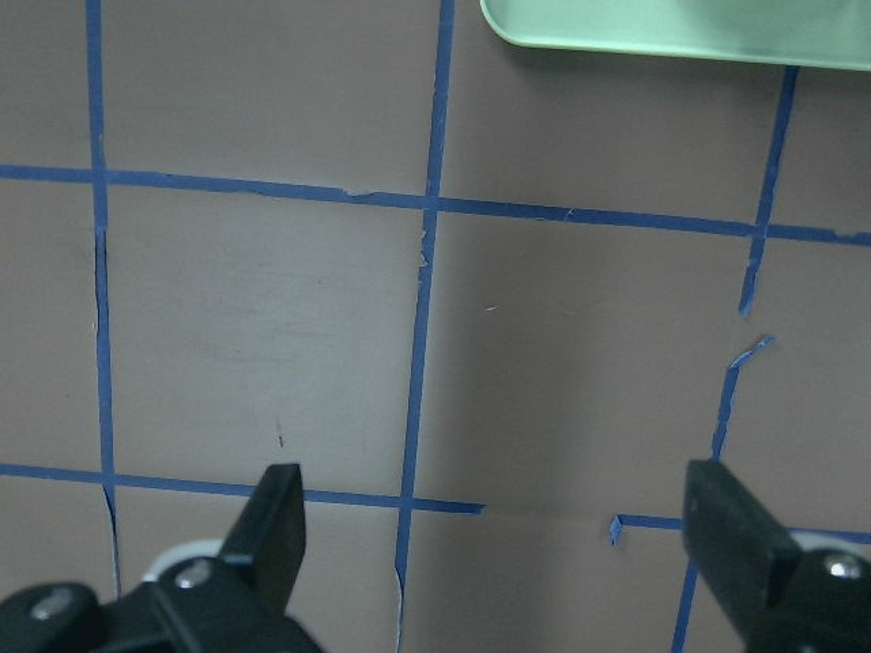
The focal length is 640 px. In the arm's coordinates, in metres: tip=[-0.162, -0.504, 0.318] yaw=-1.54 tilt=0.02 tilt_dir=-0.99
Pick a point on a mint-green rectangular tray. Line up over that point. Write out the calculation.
Mint-green rectangular tray: at (799, 33)
Going straight down, the gripper lands at: (465, 291)
Error right in the image ≈ 0.226 m
Error up in the image ≈ 0.175 m
Image right, in the arm's axes = (cos(yaw), sin(yaw)) = (cos(-1.54), sin(-1.54)) = (0.031, -1.000)
Image up, in the arm's axes = (-sin(yaw), cos(yaw)) = (1.000, 0.031)
Move = error right · image right + error up · image up = 0.226 · (0.031, -1.000) + 0.175 · (1.000, 0.031) = (0.182, -0.221) m
Target = tip + move = (-0.162, -0.504) + (0.182, -0.221) = (0.020, -0.725) m
Length of the move = √(0.182² + (-0.221)²) = 0.286 m
Already lined up (within 0.02 m)? 0.286 ≥ 0.02, so no
